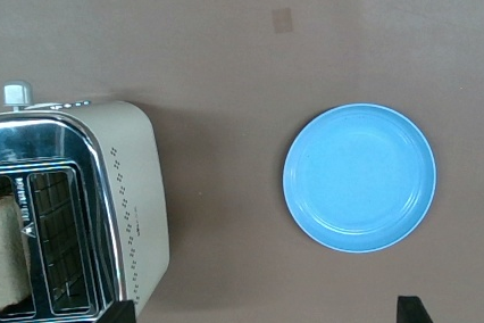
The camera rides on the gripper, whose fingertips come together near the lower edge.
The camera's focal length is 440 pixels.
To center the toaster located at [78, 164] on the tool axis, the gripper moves 7.4 inches to the left and 0.8 inches up.
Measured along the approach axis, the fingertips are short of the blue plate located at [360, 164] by 16.5 inches.
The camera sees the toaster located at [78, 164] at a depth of 15.6 inches.
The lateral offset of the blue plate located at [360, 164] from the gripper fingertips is 3.6 inches to the right.
